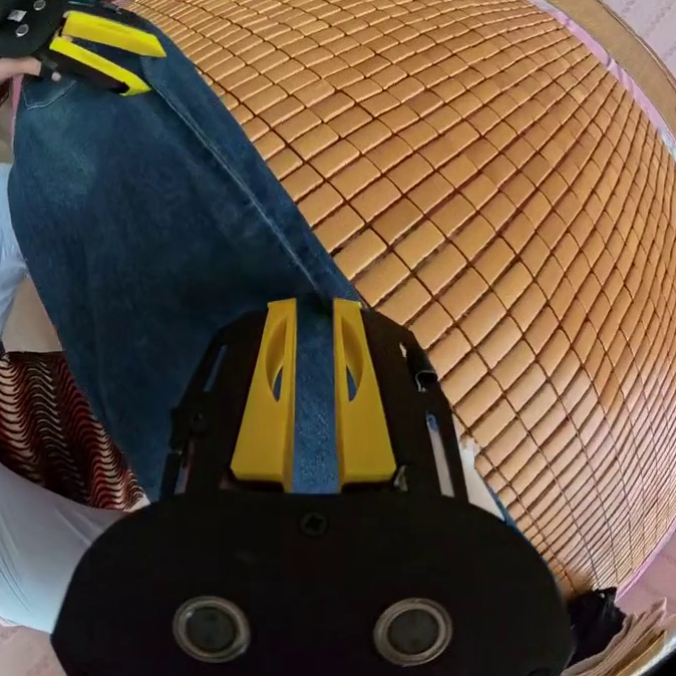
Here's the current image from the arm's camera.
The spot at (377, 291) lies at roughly 7.0 inches from the camera.
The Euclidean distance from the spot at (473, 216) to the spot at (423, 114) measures 4.0 inches.
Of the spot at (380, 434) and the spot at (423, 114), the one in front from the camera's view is the spot at (380, 434).
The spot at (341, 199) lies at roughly 7.0 inches from the camera.
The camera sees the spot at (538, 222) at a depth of 7.3 inches.
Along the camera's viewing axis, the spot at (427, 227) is 7.1 inches out.
